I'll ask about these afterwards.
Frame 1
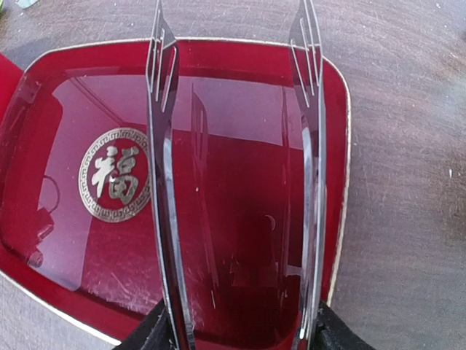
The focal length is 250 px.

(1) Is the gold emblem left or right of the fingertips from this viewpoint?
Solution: Left.
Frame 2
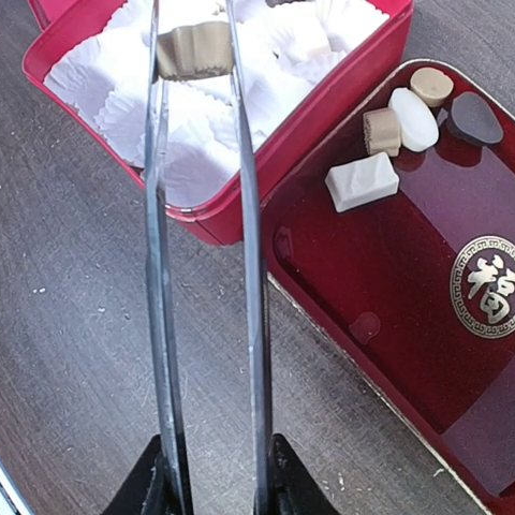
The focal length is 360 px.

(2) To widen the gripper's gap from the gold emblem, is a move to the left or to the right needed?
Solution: Left.
